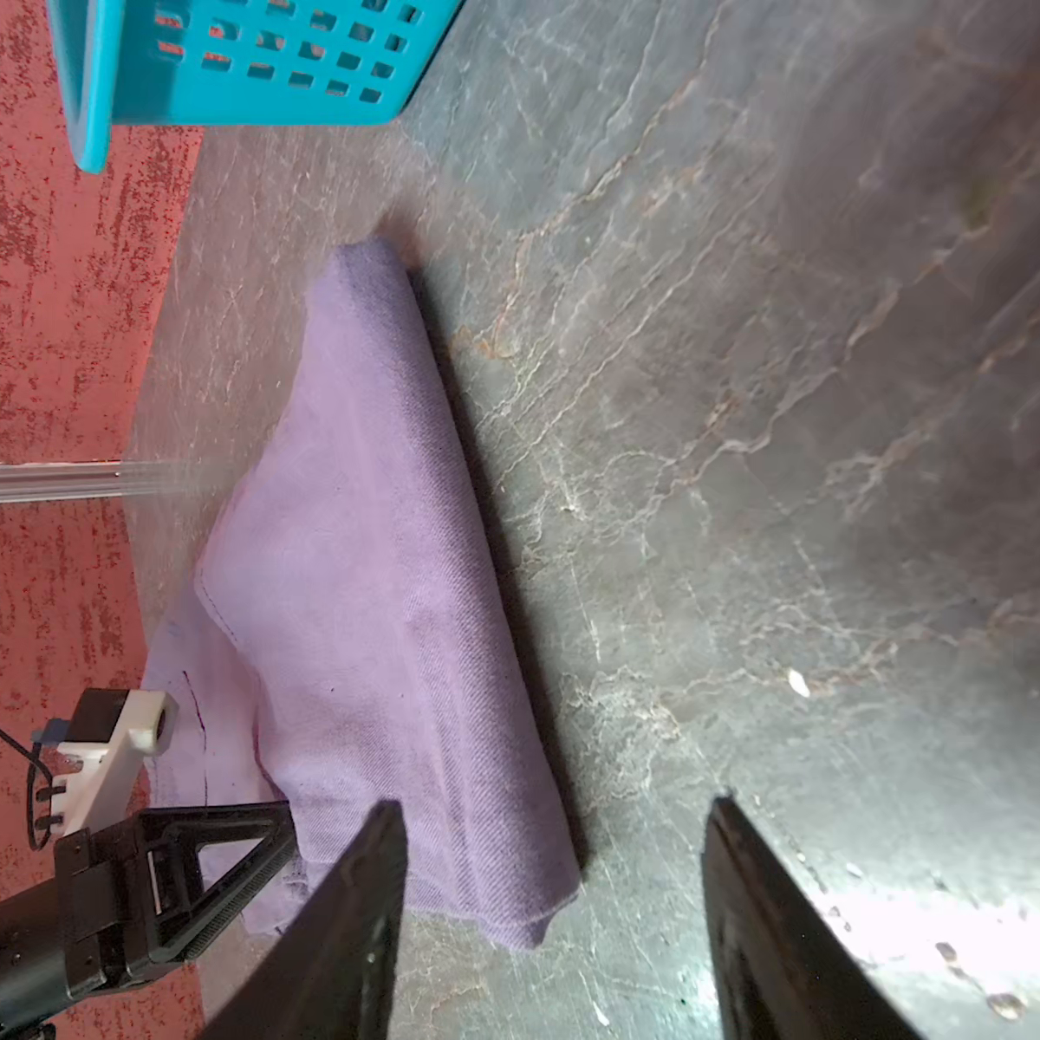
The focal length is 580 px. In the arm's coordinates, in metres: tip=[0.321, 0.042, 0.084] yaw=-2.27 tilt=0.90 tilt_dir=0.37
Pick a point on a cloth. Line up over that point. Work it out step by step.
Cloth: at (333, 652)
Spot straight below the gripper: (771, 714)
Offset right in the image ≈ -0.220 m
Offset up in the image ≈ -0.032 m (measured in the arm's xy plane; from this camera angle, the point appears above the landing spot)
Image right, in the arm's axes = (cos(yaw), sin(yaw)) = (cos(-2.27), sin(-2.27)) = (-0.644, -0.765)
Image up, in the arm's axes = (-sin(yaw), cos(yaw)) = (0.765, -0.644)
Move = offset right * image right + offset up * image up = -0.220 * (-0.644, -0.765) + (-0.032) * (0.765, -0.644) = (0.117, 0.189) m
Target = tip + move = (0.321, 0.042) + (0.117, 0.189) = (0.438, 0.231) m
Distance to move = sqrt(0.117^2 + 0.189^2) = 0.222 m
Already lined up (within 0.02 m)? 0.222 >= 0.02, so no
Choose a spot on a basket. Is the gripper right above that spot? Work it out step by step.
Basket: at (159, 62)
Spot straight below the gripper: (771, 714)
Offset right in the image ≈ -0.138 m
Offset up in the image ≈ 0.163 m
Image right, in the arm's axes = (cos(yaw), sin(yaw)) = (cos(-2.27), sin(-2.27)) = (-0.644, -0.765)
Image up, in the arm's axes = (-sin(yaw), cos(yaw)) = (0.765, -0.644)
Move = offset right * image right + offset up * image up = -0.138 * (-0.644, -0.765) + 0.163 * (0.765, -0.644) = (0.214, 0.001) m
Target = tip + move = (0.321, 0.042) + (0.214, 0.001) = (0.535, 0.043) m
Distance to move = sqrt(0.214^2 + 0.001^2) = 0.214 m
Lined up (within 0.02 m)? 0.214 >= 0.02, so no
